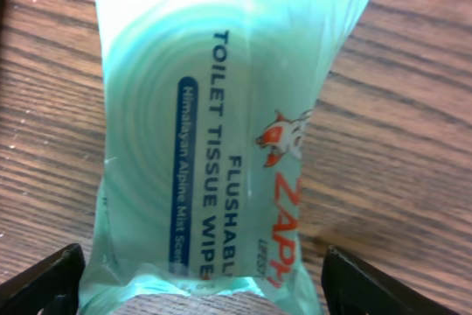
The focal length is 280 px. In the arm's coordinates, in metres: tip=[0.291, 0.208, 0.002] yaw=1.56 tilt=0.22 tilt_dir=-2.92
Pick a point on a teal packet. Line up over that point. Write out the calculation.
Teal packet: pixel (217, 65)
Where the gripper would land: (203, 244)
Offset right in the image: about 0.004 m
Offset up in the image: about 0.061 m
Image right, in the arm's axes = (cos(yaw), sin(yaw)) = (cos(1.56), sin(1.56)) = (0.011, 1.000)
Image up, in the arm's axes = (-sin(yaw), cos(yaw)) = (-1.000, 0.011)
Move = offset right * image right + offset up * image up = 0.004 * (0.011, 1.000) + 0.061 * (-1.000, 0.011) = (-0.061, 0.005) m
Goal = tip + move = (0.291, 0.208) + (-0.061, 0.005) = (0.230, 0.213) m
Length of the move = sqrt((-0.061)^2 + 0.005^2) = 0.061 m
Lined up to begin with (within 0.02 m)? 0.061 >= 0.02, so no
